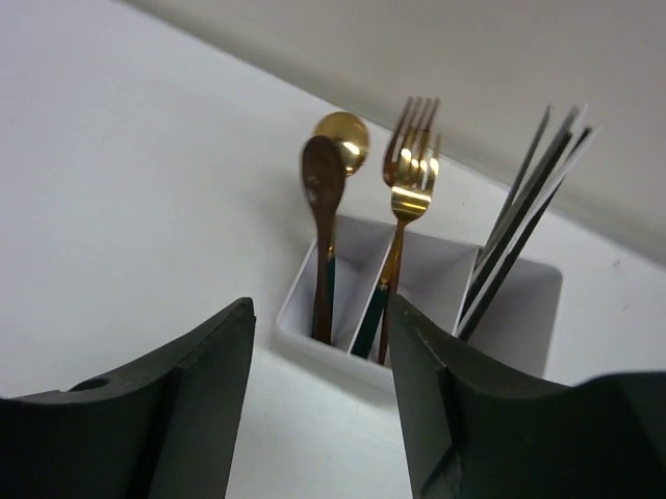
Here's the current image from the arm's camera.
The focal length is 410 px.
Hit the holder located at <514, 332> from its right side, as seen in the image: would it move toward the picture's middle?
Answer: yes
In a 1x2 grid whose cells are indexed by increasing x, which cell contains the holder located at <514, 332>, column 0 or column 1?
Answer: column 1
